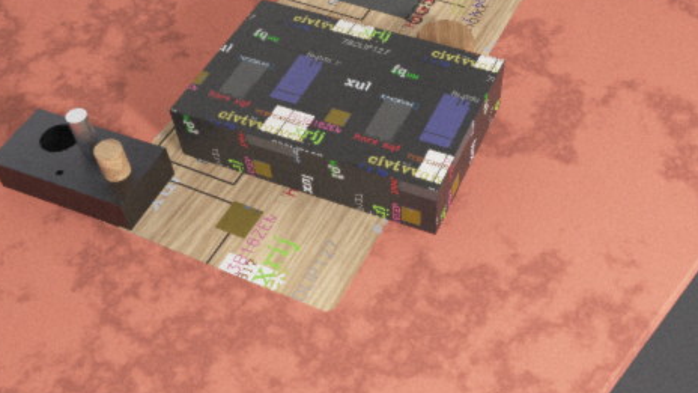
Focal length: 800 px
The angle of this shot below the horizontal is 49°.
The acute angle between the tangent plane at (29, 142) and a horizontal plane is 0°.
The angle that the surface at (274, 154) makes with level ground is 90°.
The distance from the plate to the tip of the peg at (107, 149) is 24 mm.
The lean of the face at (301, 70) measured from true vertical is 90°.
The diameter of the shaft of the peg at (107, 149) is 20 mm.
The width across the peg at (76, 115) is 15 mm.
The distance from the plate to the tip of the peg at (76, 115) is 37 mm.
